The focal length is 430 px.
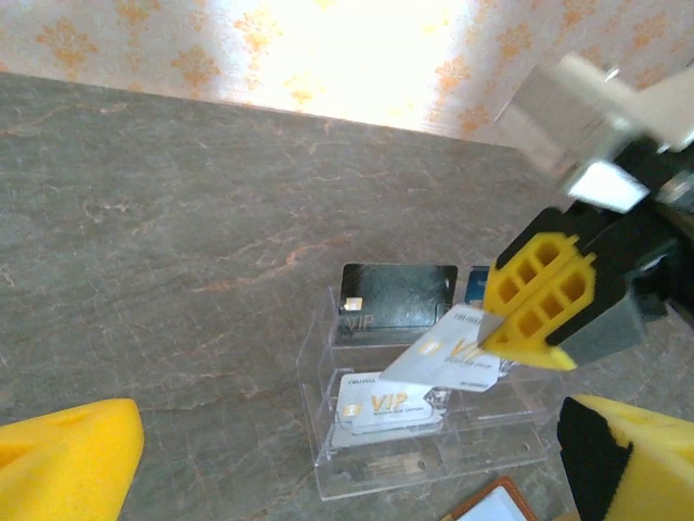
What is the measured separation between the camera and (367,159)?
58.1 cm

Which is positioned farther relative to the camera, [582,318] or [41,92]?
[41,92]

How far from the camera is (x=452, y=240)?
0.514 m

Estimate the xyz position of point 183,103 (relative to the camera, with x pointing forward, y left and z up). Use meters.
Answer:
(0.542, 0.202, 0.202)

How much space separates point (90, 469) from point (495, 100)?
732 millimetres

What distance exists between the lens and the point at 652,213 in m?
0.153

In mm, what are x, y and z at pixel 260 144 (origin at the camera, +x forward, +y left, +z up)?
(529, 101, 145)

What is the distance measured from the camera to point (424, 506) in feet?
0.968

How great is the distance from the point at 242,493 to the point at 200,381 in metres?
0.082

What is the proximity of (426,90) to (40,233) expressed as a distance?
0.530 meters

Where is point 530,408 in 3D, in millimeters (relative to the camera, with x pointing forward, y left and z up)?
(366, -163, -127)

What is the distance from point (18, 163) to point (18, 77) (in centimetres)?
15.9

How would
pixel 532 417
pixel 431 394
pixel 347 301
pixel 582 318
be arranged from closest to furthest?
pixel 582 318 → pixel 347 301 → pixel 431 394 → pixel 532 417

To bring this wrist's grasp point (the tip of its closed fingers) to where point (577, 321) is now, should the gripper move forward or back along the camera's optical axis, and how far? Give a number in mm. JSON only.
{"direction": "forward", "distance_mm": 71}

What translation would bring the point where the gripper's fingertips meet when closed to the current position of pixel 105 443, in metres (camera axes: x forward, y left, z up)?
(-0.011, 0.048, -0.001)

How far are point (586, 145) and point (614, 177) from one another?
0.012 metres

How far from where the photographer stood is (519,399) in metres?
0.371

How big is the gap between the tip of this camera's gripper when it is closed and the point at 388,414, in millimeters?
207

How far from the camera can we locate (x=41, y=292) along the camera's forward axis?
317 millimetres

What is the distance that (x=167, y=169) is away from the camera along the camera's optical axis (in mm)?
449

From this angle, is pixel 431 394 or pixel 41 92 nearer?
pixel 431 394

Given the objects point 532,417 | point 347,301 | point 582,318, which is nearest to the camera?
point 582,318

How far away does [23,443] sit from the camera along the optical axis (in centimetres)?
7.2

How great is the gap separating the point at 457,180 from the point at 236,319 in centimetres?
39.9

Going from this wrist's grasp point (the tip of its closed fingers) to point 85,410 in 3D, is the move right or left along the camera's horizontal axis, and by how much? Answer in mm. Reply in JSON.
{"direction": "left", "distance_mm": 52}

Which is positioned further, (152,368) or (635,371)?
(635,371)

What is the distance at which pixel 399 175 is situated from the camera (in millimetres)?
577
